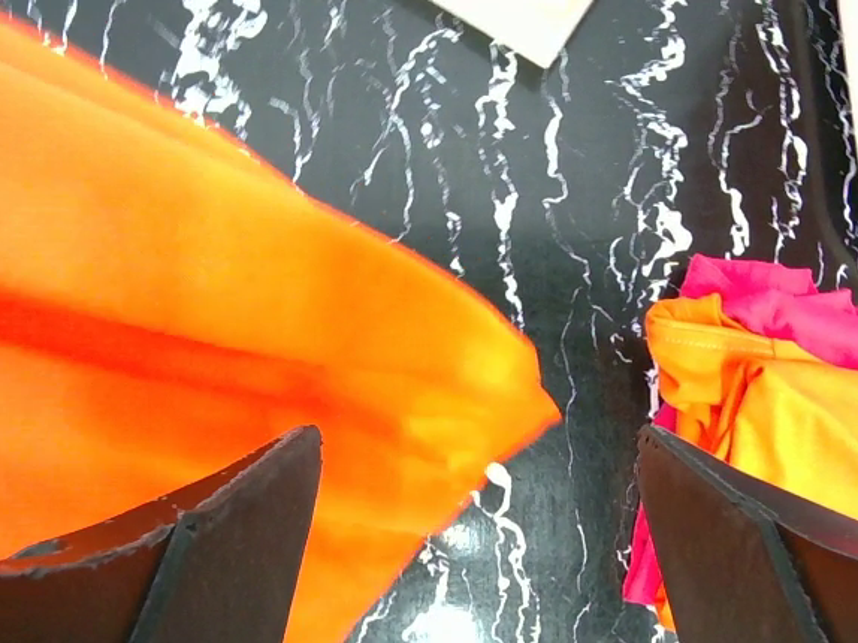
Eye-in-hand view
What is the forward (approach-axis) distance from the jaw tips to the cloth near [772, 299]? Ignoring sideways offset, the cloth near [772, 299] is ahead of the fingertips along the tool axis by 17.3cm.
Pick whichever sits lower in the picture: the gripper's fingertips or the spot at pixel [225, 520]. The spot at pixel [225, 520] is lower in the picture.
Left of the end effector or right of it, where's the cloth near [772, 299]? Horizontally, the cloth near [772, 299] is offset from the gripper to the right.
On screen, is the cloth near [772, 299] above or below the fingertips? The cloth near [772, 299] appears above the fingertips in the camera image.
